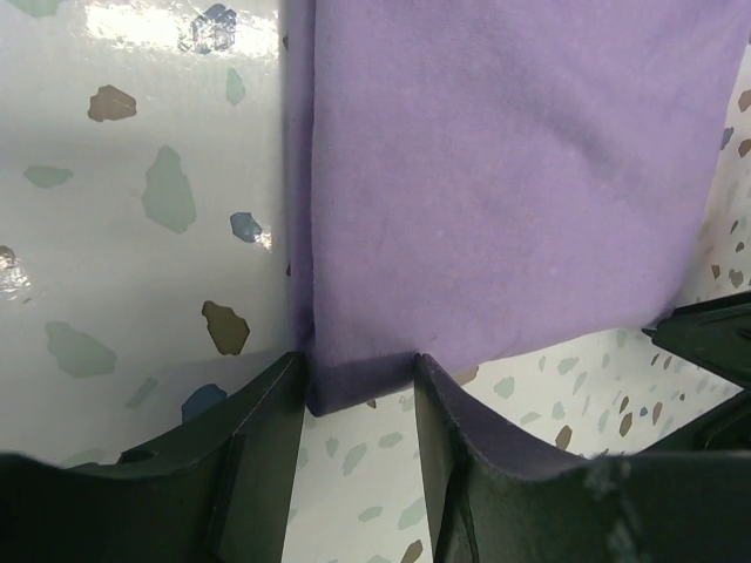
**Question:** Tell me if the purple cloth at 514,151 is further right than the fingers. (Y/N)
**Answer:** Y

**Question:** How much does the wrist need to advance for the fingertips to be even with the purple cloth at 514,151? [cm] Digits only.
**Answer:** 5.8

